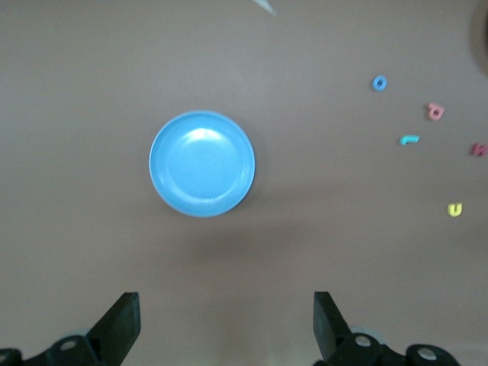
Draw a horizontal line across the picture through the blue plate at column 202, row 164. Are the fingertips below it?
yes
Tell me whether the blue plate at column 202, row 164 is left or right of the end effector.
left
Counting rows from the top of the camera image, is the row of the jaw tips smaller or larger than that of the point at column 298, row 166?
larger
